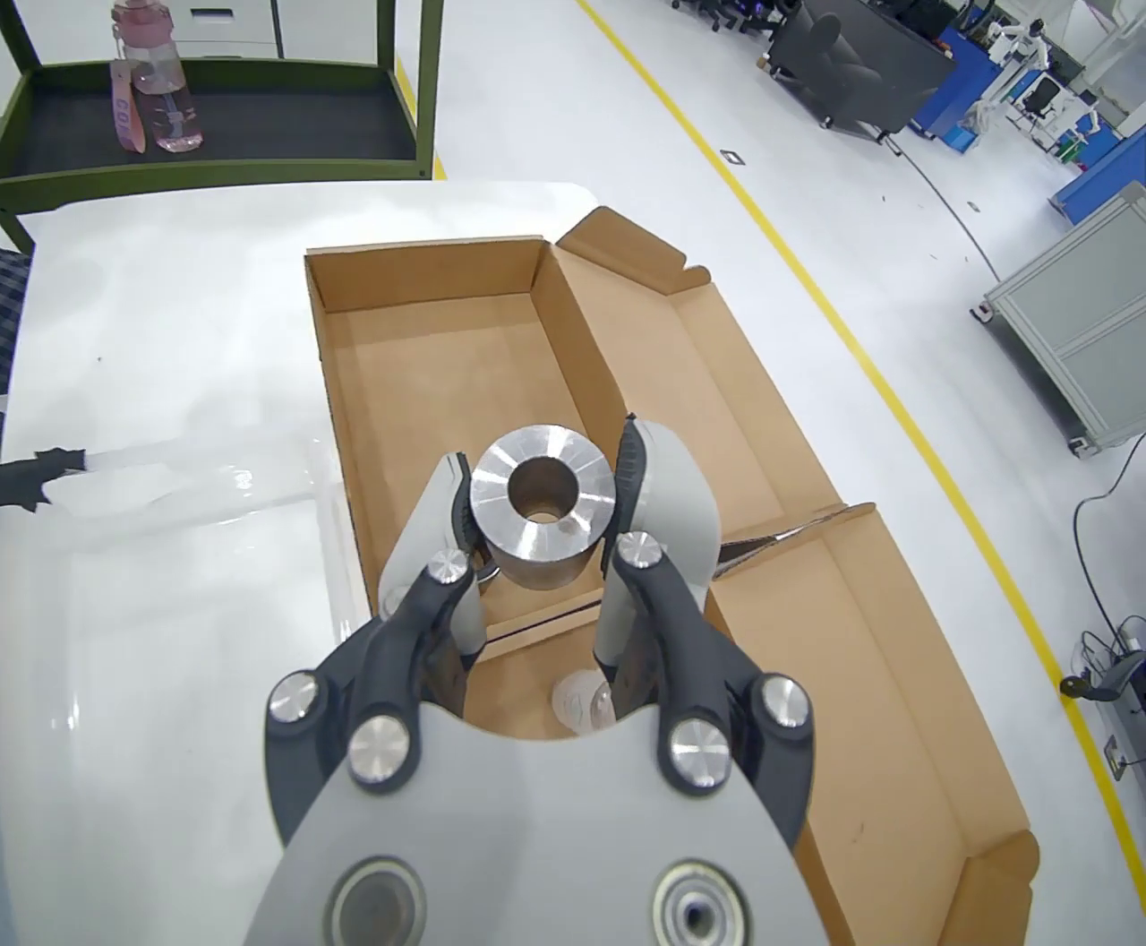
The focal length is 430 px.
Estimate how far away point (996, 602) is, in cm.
131.6
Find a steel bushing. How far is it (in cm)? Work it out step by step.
Location: (538, 534)
Opposite edges: (483, 534), (611, 472)
Size in pixels = sqrt((611 - 483)^2 + (534 - 472)^2) = 142 px
Real size: about 3.7 cm
Depth = focal length * real size / size in pixels = 430 * 3.7 / 142 = 11.2 cm
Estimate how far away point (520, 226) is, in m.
0.504
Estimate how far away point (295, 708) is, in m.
0.067
